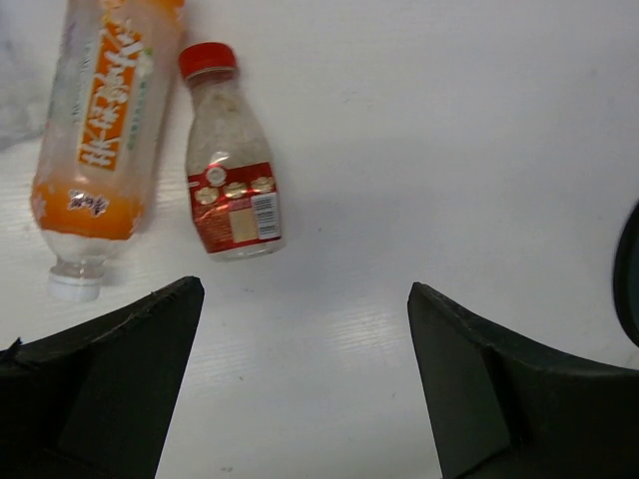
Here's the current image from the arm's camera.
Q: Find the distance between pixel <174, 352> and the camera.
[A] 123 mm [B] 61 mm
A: A
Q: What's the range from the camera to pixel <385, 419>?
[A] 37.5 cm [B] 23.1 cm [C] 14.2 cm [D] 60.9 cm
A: A
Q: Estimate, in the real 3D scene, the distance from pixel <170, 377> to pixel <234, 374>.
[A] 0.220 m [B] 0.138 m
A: A
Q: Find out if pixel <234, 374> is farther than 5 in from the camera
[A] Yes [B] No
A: A
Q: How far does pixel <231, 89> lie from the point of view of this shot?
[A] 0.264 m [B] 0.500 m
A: A
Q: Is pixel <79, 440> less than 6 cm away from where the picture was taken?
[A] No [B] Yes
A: A
